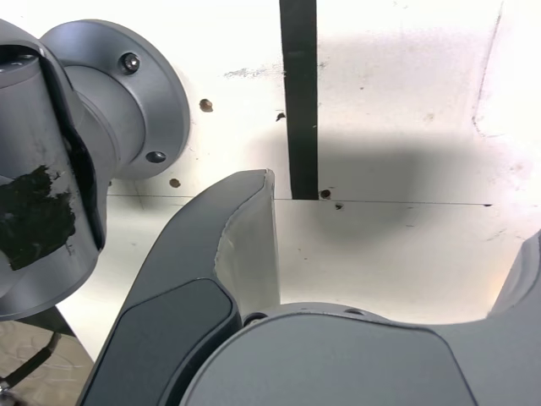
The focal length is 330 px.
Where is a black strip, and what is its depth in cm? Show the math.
Pixel: (303, 101)
Edges: (286, 100), (317, 99)
Span in pixels = sqrt((317 - 286)^2 + (100 - 99)^2) = 31 px
True span: about 1.9 cm
Distance from the camera = focal length * true span / span in pixels = 330 * 1.9 / 31 = 20.2 cm
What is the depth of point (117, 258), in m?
0.32
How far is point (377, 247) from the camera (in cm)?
26.3
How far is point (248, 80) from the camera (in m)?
0.20
